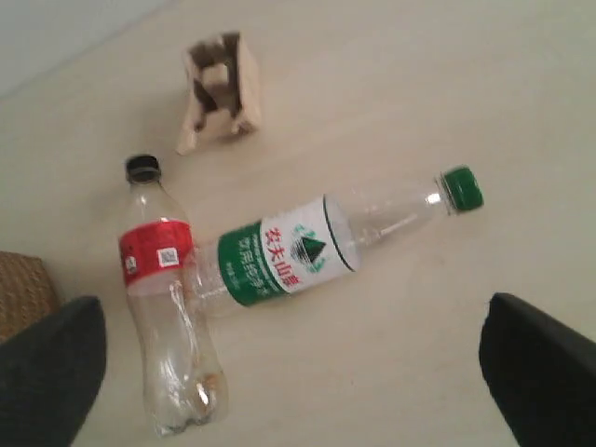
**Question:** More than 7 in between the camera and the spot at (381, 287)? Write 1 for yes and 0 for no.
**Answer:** 1

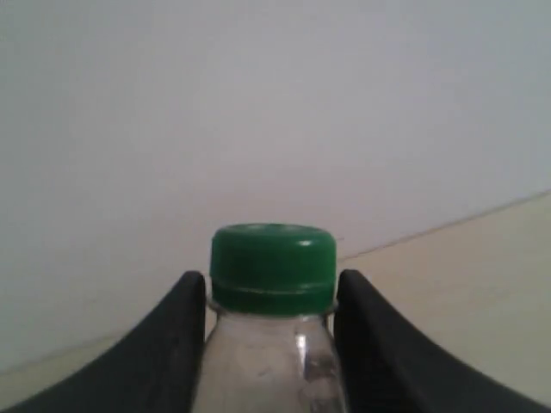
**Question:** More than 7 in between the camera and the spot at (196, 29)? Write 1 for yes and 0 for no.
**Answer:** 1

